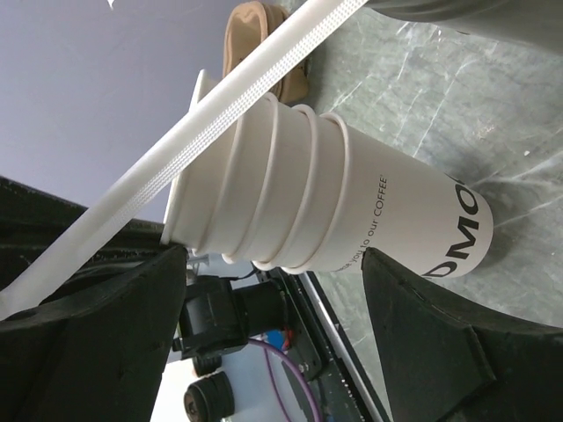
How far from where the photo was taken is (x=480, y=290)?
22.5cm

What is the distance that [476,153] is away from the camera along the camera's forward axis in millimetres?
218

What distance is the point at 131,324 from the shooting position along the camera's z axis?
93 millimetres

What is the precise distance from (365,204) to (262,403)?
1.752 feet

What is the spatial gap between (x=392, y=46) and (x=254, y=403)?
59.5 centimetres

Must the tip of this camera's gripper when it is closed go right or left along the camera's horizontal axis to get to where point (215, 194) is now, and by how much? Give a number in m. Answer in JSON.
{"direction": "left", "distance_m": 0.023}

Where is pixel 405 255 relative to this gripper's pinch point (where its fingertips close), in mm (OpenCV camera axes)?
(65, 5, 26)

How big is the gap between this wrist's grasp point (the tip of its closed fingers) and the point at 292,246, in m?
0.010

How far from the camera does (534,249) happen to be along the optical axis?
194 millimetres

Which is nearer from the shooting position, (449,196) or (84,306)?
(84,306)

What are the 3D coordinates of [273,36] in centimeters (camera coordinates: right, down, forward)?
(-0.4, -4.3, 8.6)

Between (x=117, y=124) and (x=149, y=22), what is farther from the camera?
(x=117, y=124)

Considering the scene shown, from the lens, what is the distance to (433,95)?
0.241 metres

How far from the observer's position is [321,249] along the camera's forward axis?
0.157 m

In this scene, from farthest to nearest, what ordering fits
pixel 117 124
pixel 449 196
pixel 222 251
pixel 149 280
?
pixel 117 124 → pixel 449 196 → pixel 222 251 → pixel 149 280

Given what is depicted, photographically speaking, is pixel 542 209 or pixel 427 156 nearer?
pixel 542 209

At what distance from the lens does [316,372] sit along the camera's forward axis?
396 millimetres

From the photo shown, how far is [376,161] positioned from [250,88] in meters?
0.093

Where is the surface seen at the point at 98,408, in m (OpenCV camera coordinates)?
(-0.044, 0.046, 0.079)

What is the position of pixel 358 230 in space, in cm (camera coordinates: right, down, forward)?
(3.2, 1.0, 15.7)

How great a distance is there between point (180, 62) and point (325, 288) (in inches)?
13.74

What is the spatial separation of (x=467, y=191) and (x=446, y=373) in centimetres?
15.9

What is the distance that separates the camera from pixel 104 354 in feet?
0.262

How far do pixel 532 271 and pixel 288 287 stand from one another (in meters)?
0.292

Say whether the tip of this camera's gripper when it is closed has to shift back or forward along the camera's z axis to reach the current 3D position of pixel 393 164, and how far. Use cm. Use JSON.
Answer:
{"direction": "forward", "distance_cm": 2.2}

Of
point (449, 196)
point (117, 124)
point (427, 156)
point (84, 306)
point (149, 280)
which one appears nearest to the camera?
point (84, 306)

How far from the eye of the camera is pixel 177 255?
0.431 ft
